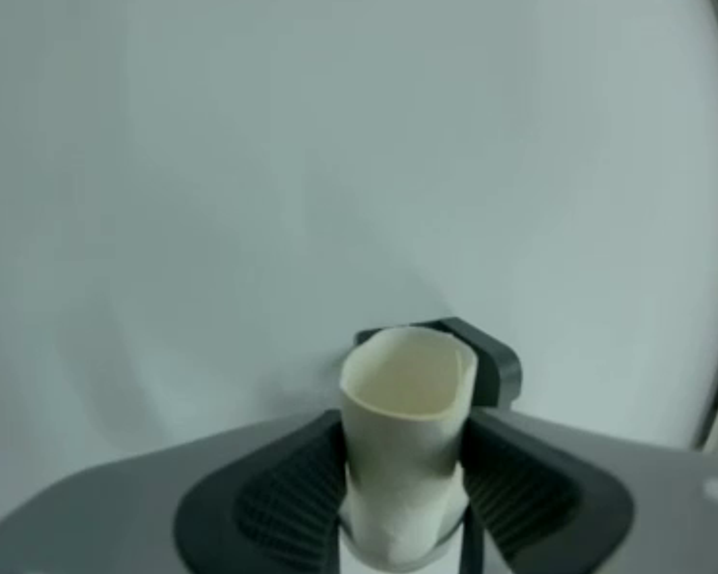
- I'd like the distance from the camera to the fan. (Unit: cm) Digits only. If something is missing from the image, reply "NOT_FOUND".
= NOT_FOUND
